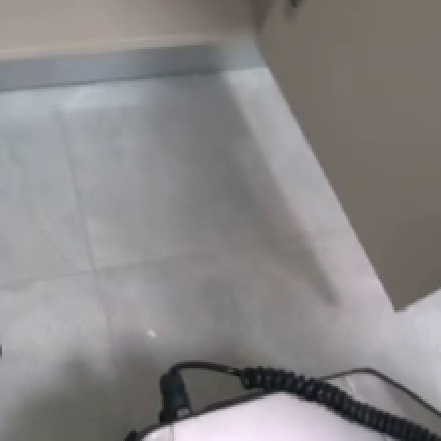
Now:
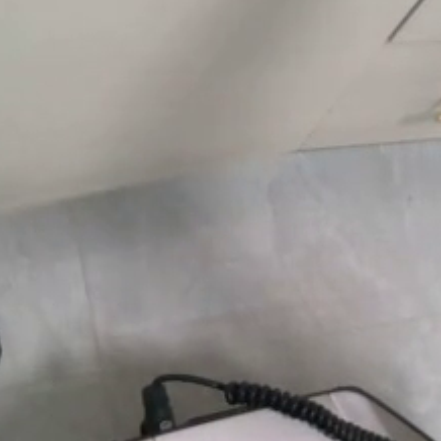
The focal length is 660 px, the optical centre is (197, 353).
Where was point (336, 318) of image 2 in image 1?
[322, 220]
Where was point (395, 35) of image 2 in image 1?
out of view
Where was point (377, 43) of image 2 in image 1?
out of view
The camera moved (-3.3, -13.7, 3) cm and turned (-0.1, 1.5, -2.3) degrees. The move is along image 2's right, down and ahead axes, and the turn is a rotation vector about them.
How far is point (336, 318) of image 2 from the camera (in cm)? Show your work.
In image 1: (322, 220)
Lens distortion: small
Without the rotation = (322, 220) rotated by (0.1, -1.5, 2.3) degrees = (309, 224)
Disparity in y = 224 - 318 = -94 px
Pixels from centre = 224 - 353 = -129 px
Depth = (focal length × move down - pixels from centre × move ahead) / disparity = (660 × (-13.7) - (-129) × 3) / (-94) = (-9042 - (-387)) / (-94) = -8655 / (-94) = 92.1 cm
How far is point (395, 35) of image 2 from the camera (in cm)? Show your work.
In image 1: out of view, so can't triangulate
Depth by eye ≈ 60.6 cm
